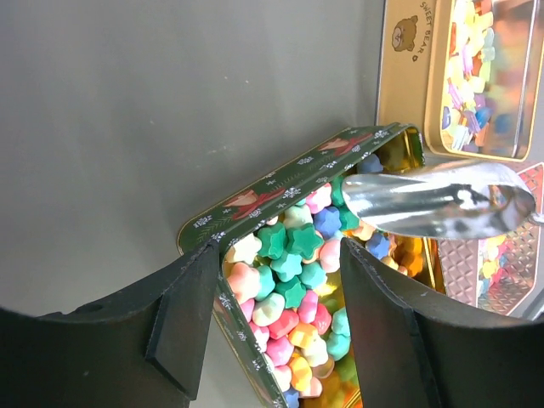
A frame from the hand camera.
Assess if the spot at column 414, row 256 is at a larger distance from the camera than the spot at column 184, row 87.
yes
Now find how far the spot at column 10, row 208 is from the spot at column 143, row 250. (in metres) Tell me briefly.
Somewhere around 0.062 m.
Tell me the depth offset from the spot at column 154, row 314 to the spot at column 206, row 111. (in metres) Answer in a sentence.
The gap is 0.116 m.
So how far away from us is the spot at column 10, row 208 in this picture (metres)? Answer in a sentence.
That's 0.145 m.
From where this photo was taken, how far away is the spot at column 521, row 286 (metres)? Tell me briefly.
About 0.436 m.
